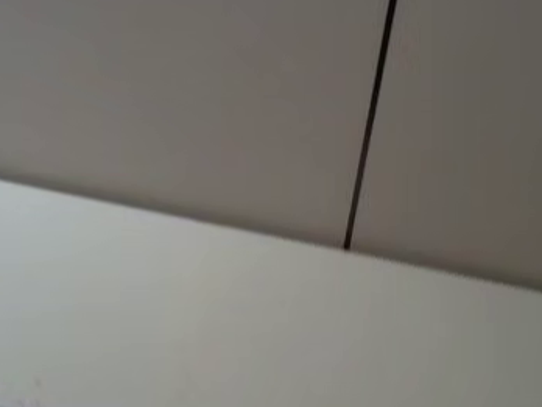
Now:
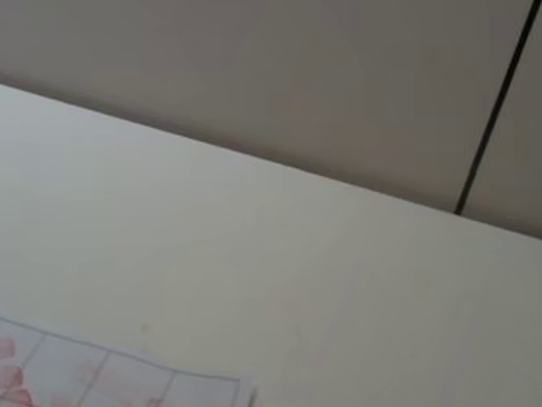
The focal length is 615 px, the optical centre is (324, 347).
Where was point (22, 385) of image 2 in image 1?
out of view
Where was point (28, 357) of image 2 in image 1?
out of view
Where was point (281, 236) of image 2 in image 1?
[160, 281]
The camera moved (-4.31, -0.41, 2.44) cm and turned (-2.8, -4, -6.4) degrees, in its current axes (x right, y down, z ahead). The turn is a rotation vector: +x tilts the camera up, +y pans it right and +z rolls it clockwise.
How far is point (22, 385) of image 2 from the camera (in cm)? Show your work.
In image 1: out of view, so can't triangulate
Depth ≈ 27.2 cm
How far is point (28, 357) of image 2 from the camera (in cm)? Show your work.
In image 1: out of view, so can't triangulate
Depth ≈ 28.1 cm
